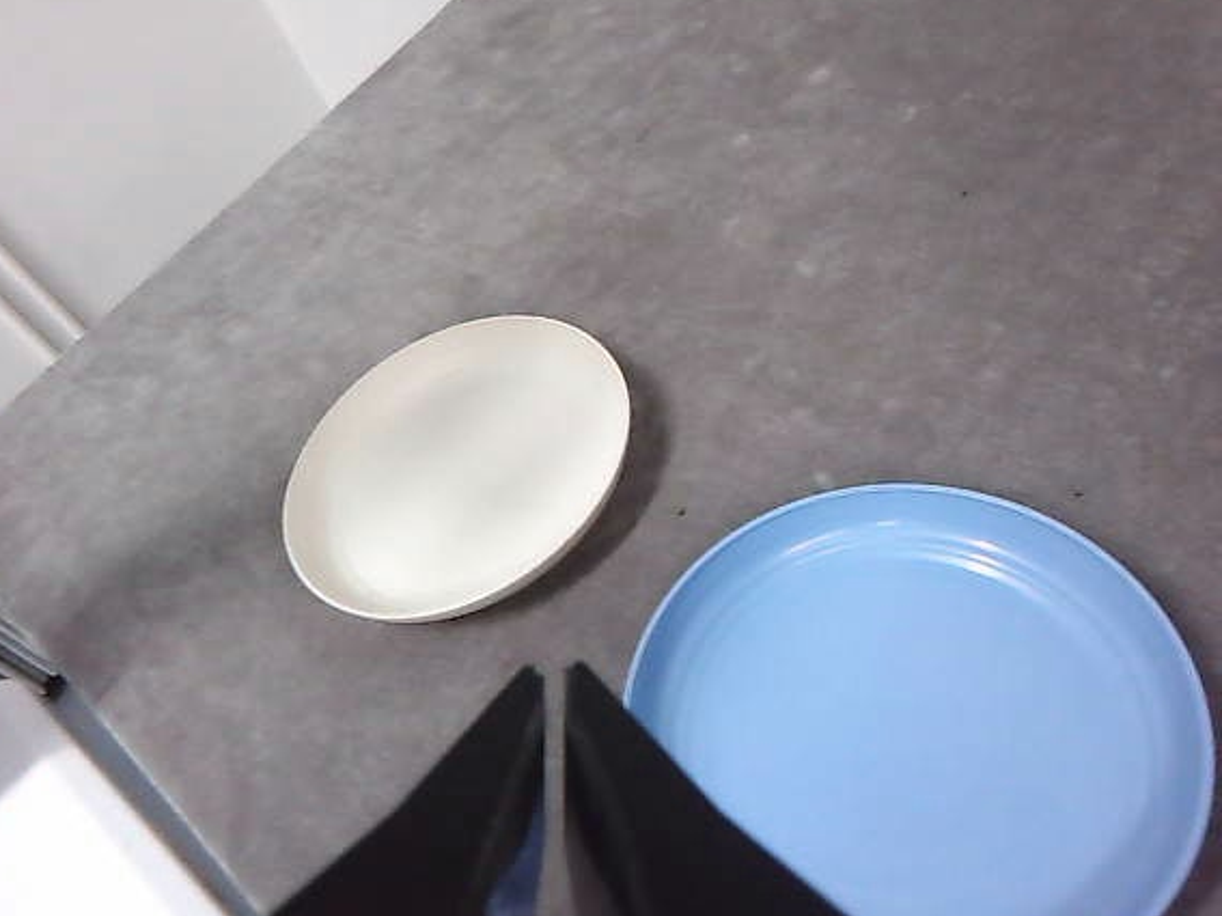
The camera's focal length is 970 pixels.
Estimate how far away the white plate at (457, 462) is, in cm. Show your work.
Real size ≈ 19.6 cm
Edges: (298, 578), (617, 365)
Size in the image = √((617 − 298)² + (578 − 365)²) = 384 px
Distance from the camera = focal length × real size ÷ size in the image = 970 × 19.6 ÷ 384 = 49.5 cm
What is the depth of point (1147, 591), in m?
0.371
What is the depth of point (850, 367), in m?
0.483
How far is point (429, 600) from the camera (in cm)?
47.7
